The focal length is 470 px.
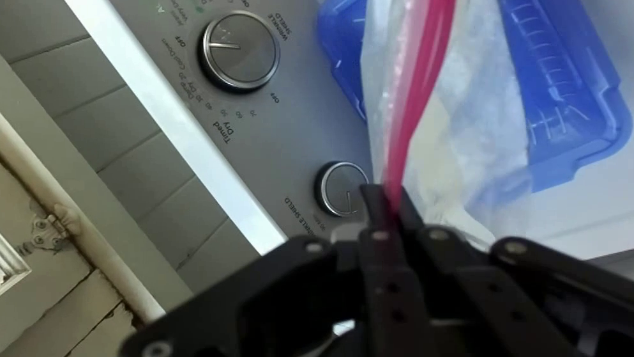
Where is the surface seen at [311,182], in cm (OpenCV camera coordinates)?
(-0.6, 0.4, 42.9)

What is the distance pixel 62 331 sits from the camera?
1.593ft

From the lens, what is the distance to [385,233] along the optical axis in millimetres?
129

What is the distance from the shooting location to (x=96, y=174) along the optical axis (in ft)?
1.739

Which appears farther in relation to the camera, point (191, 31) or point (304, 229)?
point (304, 229)

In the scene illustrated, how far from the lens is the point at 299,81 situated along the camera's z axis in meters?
0.429

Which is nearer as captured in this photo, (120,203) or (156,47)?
(156,47)

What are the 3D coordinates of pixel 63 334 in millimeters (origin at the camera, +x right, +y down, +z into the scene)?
(-267, 164, 486)

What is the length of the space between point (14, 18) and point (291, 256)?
2.071ft

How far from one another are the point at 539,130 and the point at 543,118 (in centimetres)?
1.1

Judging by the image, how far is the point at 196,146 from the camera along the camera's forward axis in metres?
0.400

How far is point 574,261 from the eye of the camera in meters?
0.118

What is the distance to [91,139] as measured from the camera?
1.964 ft

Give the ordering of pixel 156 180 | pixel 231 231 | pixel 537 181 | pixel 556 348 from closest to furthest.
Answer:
pixel 556 348
pixel 537 181
pixel 156 180
pixel 231 231

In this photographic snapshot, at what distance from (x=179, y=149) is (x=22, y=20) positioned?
0.352 metres

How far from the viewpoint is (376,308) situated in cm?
9.2

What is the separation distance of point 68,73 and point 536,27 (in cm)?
55.2

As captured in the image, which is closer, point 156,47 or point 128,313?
point 156,47

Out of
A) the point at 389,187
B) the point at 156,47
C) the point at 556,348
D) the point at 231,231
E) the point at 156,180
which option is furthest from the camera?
the point at 231,231

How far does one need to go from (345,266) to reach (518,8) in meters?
0.350

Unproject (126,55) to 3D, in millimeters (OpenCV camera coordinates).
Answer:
(-158, -101, 378)

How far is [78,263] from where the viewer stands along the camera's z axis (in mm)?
526

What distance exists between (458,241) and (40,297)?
480 millimetres
